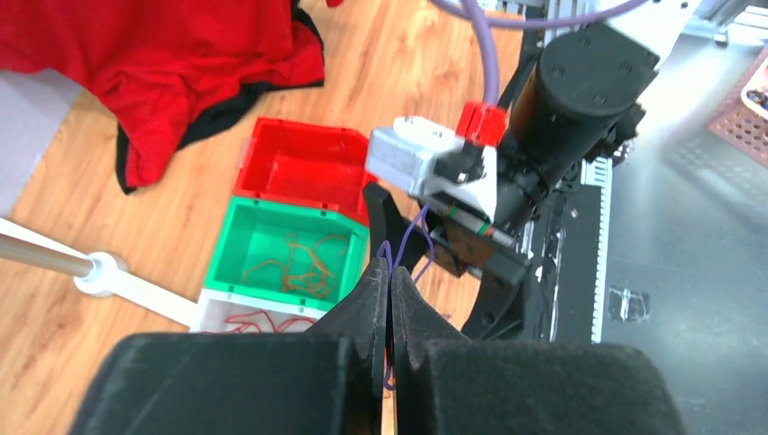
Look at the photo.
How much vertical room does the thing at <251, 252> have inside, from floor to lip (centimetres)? 7.8
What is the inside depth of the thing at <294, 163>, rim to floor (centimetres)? 7.6
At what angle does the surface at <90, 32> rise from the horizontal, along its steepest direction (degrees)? 87
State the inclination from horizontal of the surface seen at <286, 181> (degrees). 1
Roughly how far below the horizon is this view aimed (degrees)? 71
